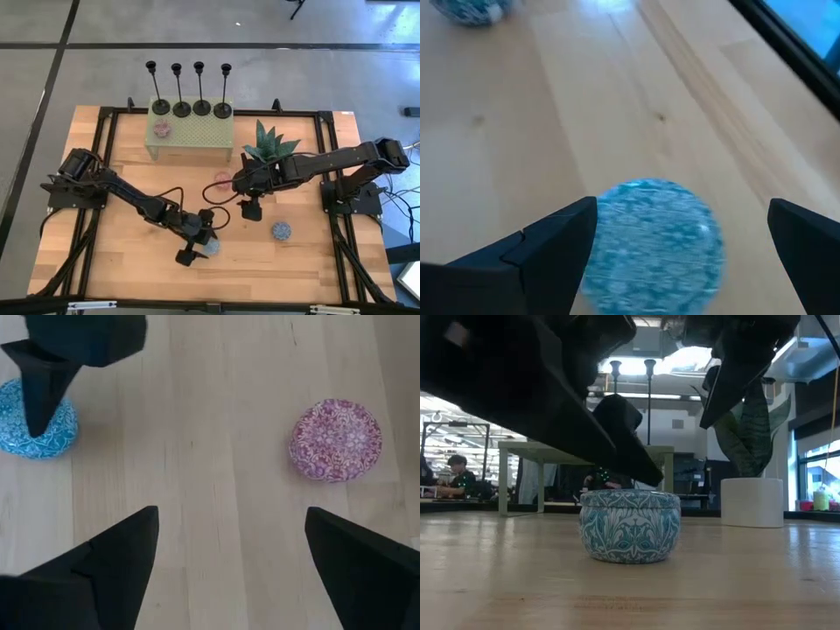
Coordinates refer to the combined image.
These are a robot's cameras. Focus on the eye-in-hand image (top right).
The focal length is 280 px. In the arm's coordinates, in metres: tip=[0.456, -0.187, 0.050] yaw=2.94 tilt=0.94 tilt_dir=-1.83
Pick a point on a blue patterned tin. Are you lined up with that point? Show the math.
Blue patterned tin: at (653, 246)
Where the gripper would land if lowered vertically: (677, 219)
Error right in the picture ≈ -0.011 m
Error up in the picture ≈ -0.011 m
Picture right, in the arm's axes = (cos(yaw), sin(yaw)) = (cos(2.94), sin(2.94)) = (-0.980, 0.200)
Picture up, in the arm's axes = (-sin(yaw), cos(yaw)) = (-0.200, -0.980)
Move = error right × picture right + error up × picture up = -0.011 × (-0.980, 0.200) + (-0.011) × (-0.200, -0.980) = (0.013, 0.009) m
New position = tip + move = (0.456, -0.187) + (0.013, 0.009) = (0.469, -0.178) m
Length of the move = √(0.013² + 0.009²) = 0.016 m
Lined up (within 0.02 m)? 0.016 < 0.02, so yes
